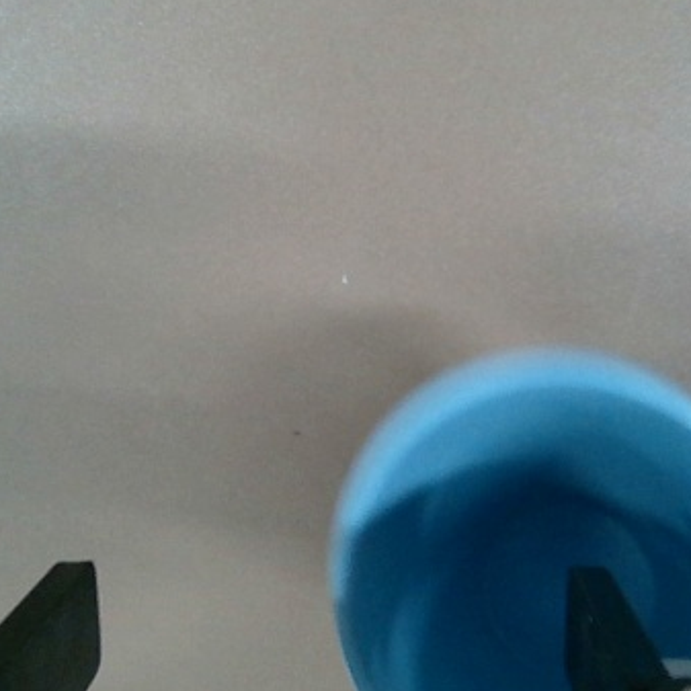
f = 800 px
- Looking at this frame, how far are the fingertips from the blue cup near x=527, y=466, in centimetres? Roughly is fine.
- 6 cm
